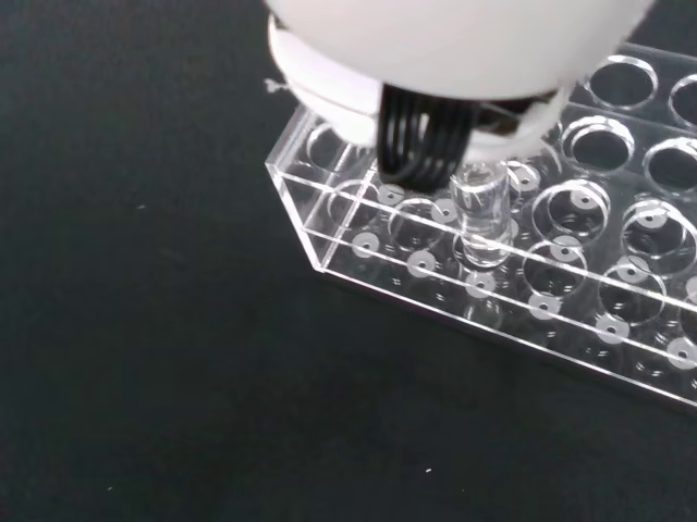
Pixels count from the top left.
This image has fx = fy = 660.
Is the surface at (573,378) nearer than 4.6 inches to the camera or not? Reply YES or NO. NO
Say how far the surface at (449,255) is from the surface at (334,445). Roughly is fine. It comes to 3 inches.
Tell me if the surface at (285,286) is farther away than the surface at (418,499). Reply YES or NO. YES
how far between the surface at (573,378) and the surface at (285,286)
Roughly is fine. Around 4 inches, point to point.
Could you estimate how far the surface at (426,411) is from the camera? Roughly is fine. Approximately 9 inches.
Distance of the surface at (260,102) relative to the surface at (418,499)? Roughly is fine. 7 inches or so.
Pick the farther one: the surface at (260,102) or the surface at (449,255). The surface at (260,102), I'd say.
